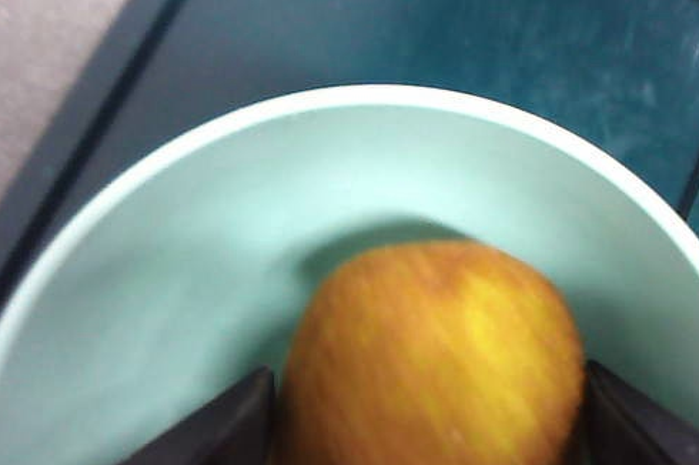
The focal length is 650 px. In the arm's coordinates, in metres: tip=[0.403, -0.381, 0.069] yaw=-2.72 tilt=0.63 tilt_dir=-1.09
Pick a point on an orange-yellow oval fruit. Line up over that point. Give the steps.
Orange-yellow oval fruit: pixel (427, 405)
Where the gripper would land: (435, 383)
Error right in the picture ≈ -0.001 m
Error up in the picture ≈ -0.004 m
Picture right, in the arm's axes = (cos(yaw), sin(yaw)) = (cos(-2.72), sin(-2.72)) = (-0.912, -0.409)
Picture up, in the arm's axes = (-sin(yaw), cos(yaw)) = (0.409, -0.912)
Move = error right · picture right + error up · picture up = -0.001 · (-0.912, -0.409) + (-0.004) · (0.409, -0.912) = (-0.001, 0.004) m
Goal = tip + move = (0.403, -0.381) + (-0.001, 0.004) = (0.402, -0.377) m
Distance to move = √((-0.001)² + 0.004²) = 0.004 m
Lined up already (within 0.02 m)? 0.004 < 0.02, so yes
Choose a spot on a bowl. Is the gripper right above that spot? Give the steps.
Bowl: pixel (136, 298)
Where the gripper would land: (435, 383)
Error right in the picture ≈ -0.057 m
Error up in the picture ≈ 0.016 m
Picture right, in the arm's axes = (cos(yaw), sin(yaw)) = (cos(-2.72), sin(-2.72)) = (-0.912, -0.409)
Picture up, in the arm's axes = (-sin(yaw), cos(yaw)) = (0.409, -0.912)
Move = error right · picture right + error up · picture up = -0.057 · (-0.912, -0.409) + 0.016 · (0.409, -0.912) = (0.059, 0.009) m
Goal = tip + move = (0.403, -0.381) + (0.059, 0.009) = (0.462, -0.372) m
Distance to move = √(0.059² + 0.009²) = 0.060 m
Lined up (within 0.02 m)? 0.060 ≥ 0.02, so no
